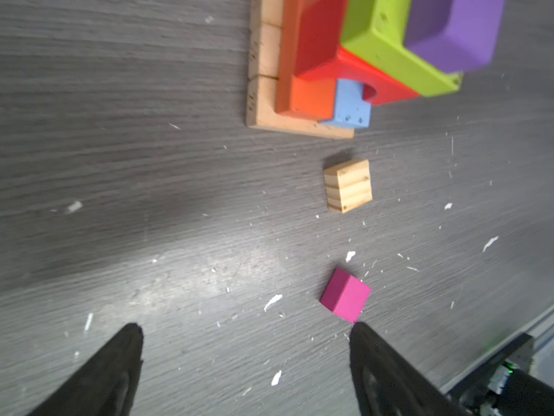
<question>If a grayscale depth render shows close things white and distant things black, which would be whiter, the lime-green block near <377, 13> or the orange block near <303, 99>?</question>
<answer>the lime-green block</answer>
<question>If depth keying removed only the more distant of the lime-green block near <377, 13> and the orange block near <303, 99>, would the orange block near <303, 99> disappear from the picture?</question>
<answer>yes</answer>
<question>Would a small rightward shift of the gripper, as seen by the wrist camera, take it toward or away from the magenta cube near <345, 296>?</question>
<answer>toward</answer>
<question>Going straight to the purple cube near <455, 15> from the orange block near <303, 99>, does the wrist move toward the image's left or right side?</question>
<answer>right</answer>
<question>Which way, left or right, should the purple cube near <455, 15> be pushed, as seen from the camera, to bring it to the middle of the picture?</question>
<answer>left</answer>
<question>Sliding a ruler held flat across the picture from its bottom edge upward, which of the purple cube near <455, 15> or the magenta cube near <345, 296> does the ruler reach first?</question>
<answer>the magenta cube</answer>
